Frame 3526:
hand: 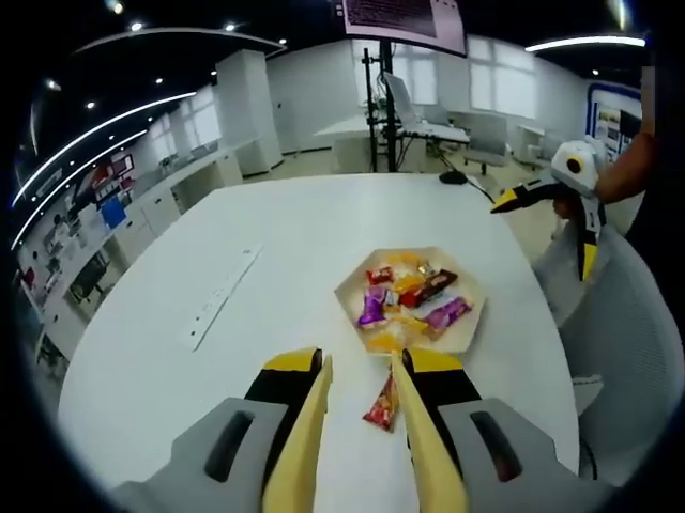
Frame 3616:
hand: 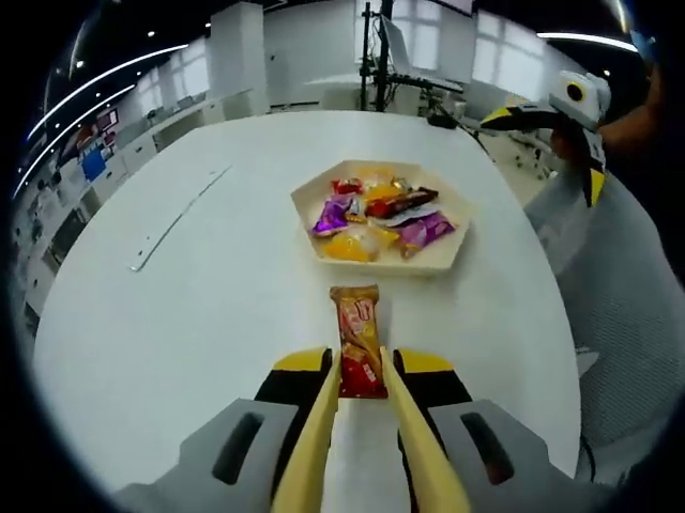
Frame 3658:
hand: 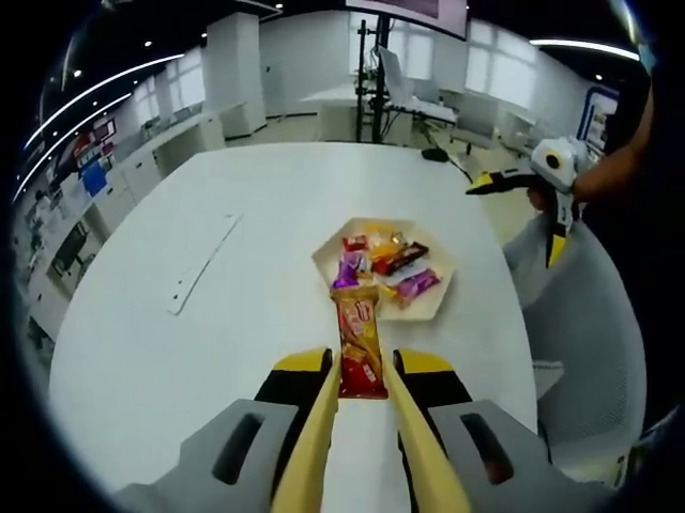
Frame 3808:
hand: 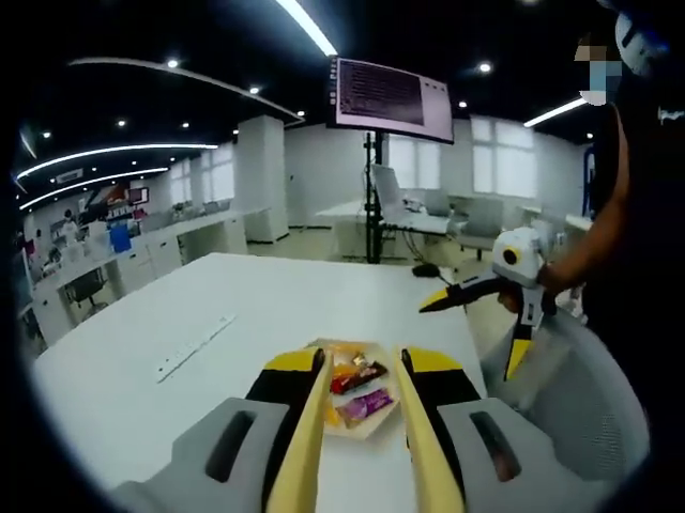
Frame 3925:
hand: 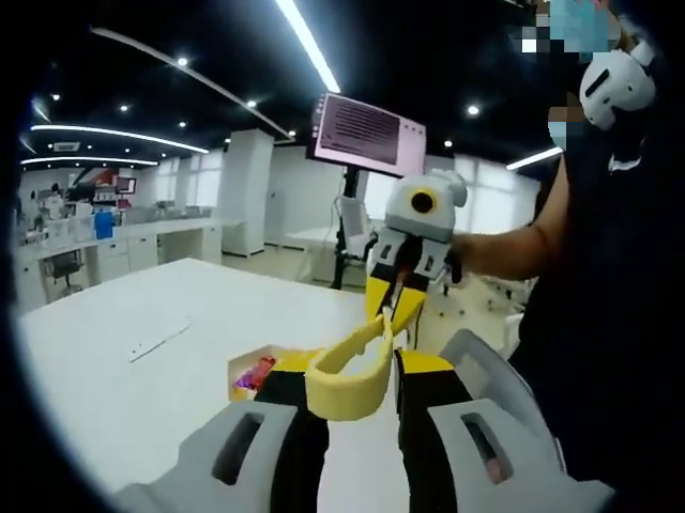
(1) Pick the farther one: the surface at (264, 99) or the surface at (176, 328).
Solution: The surface at (264, 99) sits farther back.
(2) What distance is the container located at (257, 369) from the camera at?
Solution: The depth is 36.7 cm.
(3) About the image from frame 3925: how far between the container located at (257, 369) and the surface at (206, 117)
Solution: Approximately 493.1 cm.
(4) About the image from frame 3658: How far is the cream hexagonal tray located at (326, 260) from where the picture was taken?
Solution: Estimated at 35.9 cm.
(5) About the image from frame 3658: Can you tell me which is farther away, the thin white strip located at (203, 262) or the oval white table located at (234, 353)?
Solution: Probably the thin white strip.
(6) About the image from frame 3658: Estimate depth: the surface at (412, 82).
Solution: It's roughly 320.6 cm from the lens.
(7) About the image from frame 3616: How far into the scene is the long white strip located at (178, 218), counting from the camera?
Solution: 28.9 cm, roughly.
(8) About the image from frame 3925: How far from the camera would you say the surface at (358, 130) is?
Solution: Around 89.9 cm.
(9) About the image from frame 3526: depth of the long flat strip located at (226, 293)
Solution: Around 38.3 cm.
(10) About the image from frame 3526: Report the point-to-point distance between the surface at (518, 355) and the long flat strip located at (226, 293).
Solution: My estimate is 50.3 cm.
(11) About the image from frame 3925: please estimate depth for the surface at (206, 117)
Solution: 311.2 cm or so.
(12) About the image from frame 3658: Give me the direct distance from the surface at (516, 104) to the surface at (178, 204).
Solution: Somewhere around 530.3 cm.
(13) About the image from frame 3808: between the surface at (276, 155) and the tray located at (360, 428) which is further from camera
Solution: the surface at (276, 155)
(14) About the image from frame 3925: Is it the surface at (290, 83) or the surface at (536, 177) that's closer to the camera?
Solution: The surface at (290, 83) is nearer.
